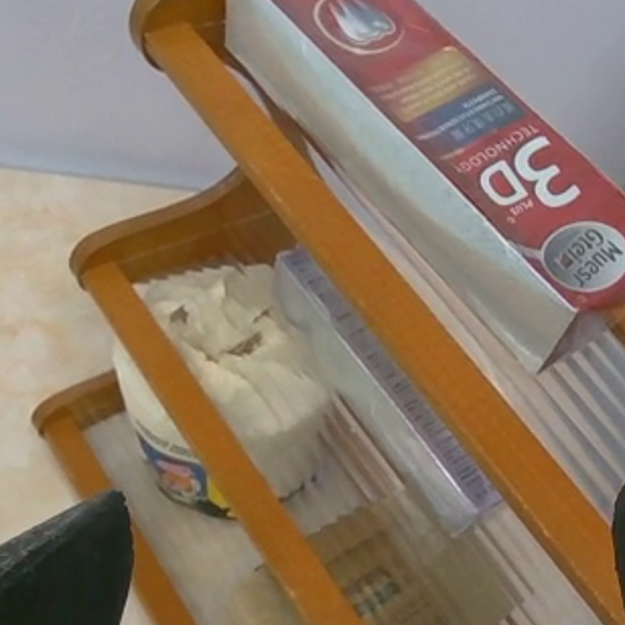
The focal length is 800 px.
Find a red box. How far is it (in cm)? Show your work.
Position in the image: (437, 134)
Edges: (364, 193), (490, 72)
Size in pixels = √((490 - 364)² + (193 - 72)²) = 175 px
Actual size ≈ 6.5 cm
Depth = focal length × actual size / size in pixels = 800 × 6.5 / 175 = 29.7 cm
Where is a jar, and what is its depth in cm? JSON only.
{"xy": [270, 417], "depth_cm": 42.6}
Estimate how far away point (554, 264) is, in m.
0.257
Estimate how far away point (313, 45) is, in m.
0.288
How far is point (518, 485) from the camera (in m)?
0.253
